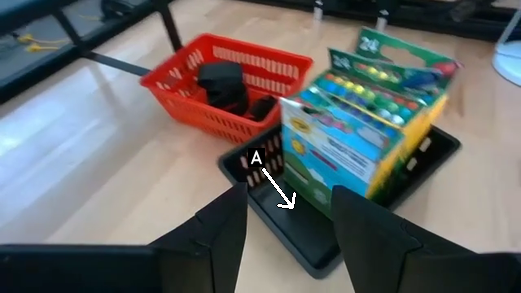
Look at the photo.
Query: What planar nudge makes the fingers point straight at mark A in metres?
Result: Right by 0.016 m, then down by 0.074 m
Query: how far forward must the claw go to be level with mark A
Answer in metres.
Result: 0.106 m
